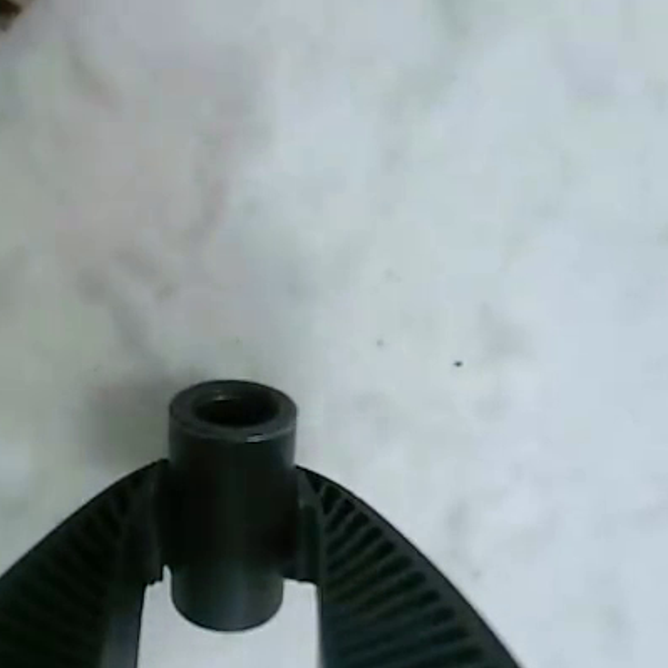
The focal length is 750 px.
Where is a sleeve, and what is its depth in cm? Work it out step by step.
Position in the image: (235, 543)
Opposite edges: (223, 630), (237, 381)
Size in the image = √((237 − 223)² + (630 − 381)²) = 249 px
Real size ≈ 4.0 cm
Depth = focal length × real size ÷ size in the image = 750 × 4.0 ÷ 249 = 12.0 cm
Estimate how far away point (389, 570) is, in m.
0.099
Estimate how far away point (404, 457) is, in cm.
12.9
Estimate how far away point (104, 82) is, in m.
0.110
